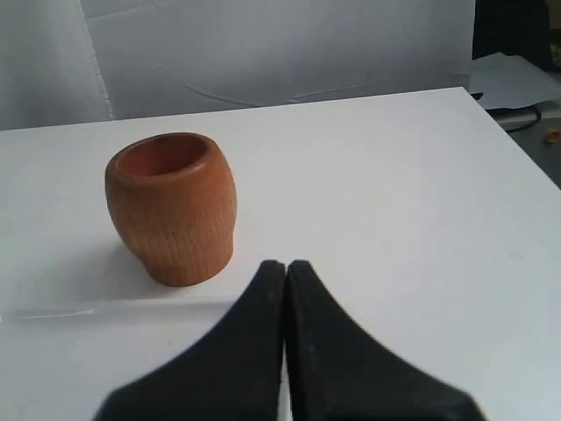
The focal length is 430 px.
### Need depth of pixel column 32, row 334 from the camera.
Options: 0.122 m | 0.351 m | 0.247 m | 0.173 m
0.351 m

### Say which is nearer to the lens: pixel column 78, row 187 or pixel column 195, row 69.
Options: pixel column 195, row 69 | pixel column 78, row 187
pixel column 78, row 187

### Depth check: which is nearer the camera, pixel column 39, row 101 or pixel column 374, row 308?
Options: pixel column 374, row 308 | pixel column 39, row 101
pixel column 374, row 308

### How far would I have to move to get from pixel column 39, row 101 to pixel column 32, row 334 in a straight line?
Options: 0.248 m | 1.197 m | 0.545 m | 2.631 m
0.545 m

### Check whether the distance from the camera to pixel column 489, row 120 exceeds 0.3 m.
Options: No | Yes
Yes

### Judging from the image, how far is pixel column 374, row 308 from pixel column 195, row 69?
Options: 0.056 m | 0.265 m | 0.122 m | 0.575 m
0.575 m

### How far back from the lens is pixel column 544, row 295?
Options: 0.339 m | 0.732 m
0.339 m

